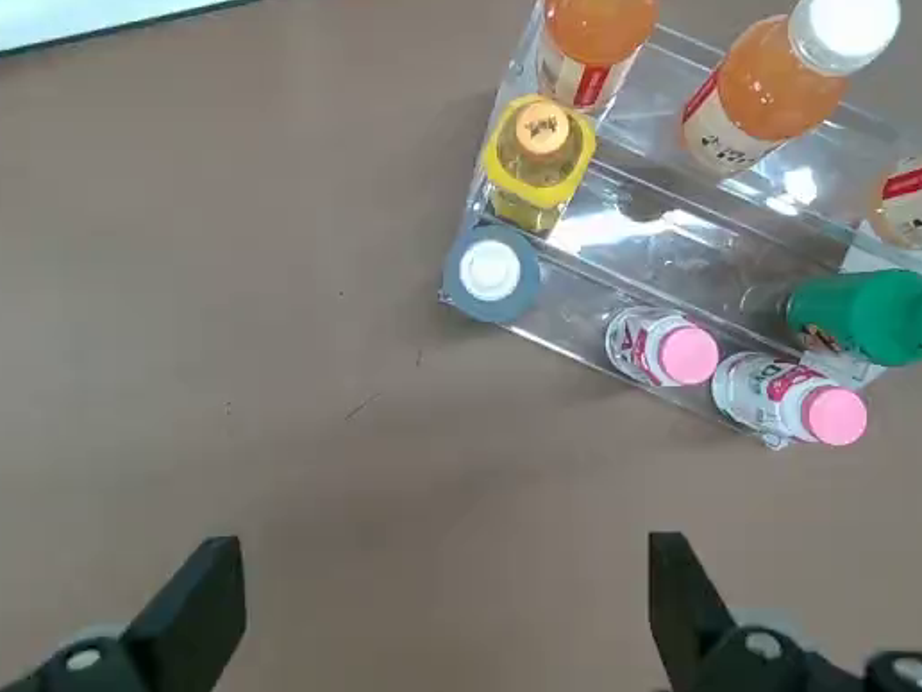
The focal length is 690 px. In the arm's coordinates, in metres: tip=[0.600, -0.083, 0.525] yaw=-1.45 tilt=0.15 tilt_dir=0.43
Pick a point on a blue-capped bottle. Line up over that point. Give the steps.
Blue-capped bottle: pixel (490, 272)
Where the gripper would land: (508, 368)
Offset right in the picture ≈ -0.006 m
Offset up in the picture ≈ 0.079 m
Picture right, in the arm's axes = (cos(yaw), sin(yaw)) = (cos(-1.45), sin(-1.45)) = (0.121, -0.993)
Picture up, in the arm's axes = (-sin(yaw), cos(yaw)) = (0.993, 0.121)
Move = offset right × picture right + offset up × picture up = -0.006 × (0.121, -0.993) + 0.079 × (0.993, 0.121) = (0.078, 0.016) m
Goal = tip + move = (0.600, -0.083) + (0.078, 0.016) = (0.678, -0.067) m
Distance to move = √(0.078² + 0.016²) = 0.080 m
Lined up already (within 0.02 m)? 0.080 ≥ 0.02, so no
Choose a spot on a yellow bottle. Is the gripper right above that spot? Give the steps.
Yellow bottle: pixel (536, 160)
Where the gripper would land: (508, 368)
Offset right in the picture ≈ 0.023 m
Offset up in the picture ≈ 0.135 m
Picture right, in the arm's axes = (cos(yaw), sin(yaw)) = (cos(-1.45), sin(-1.45)) = (0.121, -0.993)
Picture up, in the arm's axes = (-sin(yaw), cos(yaw)) = (0.993, 0.121)
Move = offset right × picture right + offset up × picture up = 0.023 × (0.121, -0.993) + 0.135 × (0.993, 0.121) = (0.137, -0.007) m
Goal = tip + move = (0.600, -0.083) + (0.137, -0.007) = (0.737, -0.090) m
Distance to move = √(0.137² + (-0.007)²) = 0.137 m
Lined up (within 0.02 m)? 0.137 ≥ 0.02, so no
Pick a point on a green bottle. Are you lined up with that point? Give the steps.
Green bottle: pixel (899, 313)
Where the gripper would land: (508, 368)
Offset right in the picture ≈ 0.249 m
Offset up in the picture ≈ 0.050 m
Picture right, in the arm's axes = (cos(yaw), sin(yaw)) = (cos(-1.45), sin(-1.45)) = (0.121, -0.993)
Picture up, in the arm's axes = (-sin(yaw), cos(yaw)) = (0.993, 0.121)
Move = offset right × picture right + offset up × picture up = 0.249 × (0.121, -0.993) + 0.050 × (0.993, 0.121) = (0.080, -0.241) m
Goal = tip + move = (0.600, -0.083) + (0.080, -0.241) = (0.680, -0.324) m
Distance to move = √(0.080² + (-0.241)²) = 0.254 m
Lined up (within 0.02 m)? 0.254 ≥ 0.02, so no
